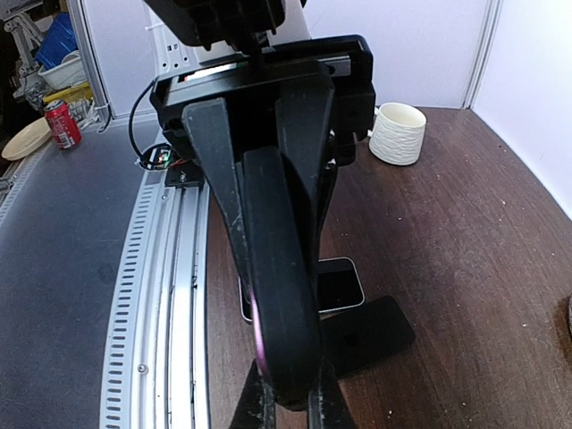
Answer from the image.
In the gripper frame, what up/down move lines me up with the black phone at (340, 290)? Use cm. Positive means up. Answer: -14.4
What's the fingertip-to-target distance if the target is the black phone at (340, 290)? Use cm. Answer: 27.5
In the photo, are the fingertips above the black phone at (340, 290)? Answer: no
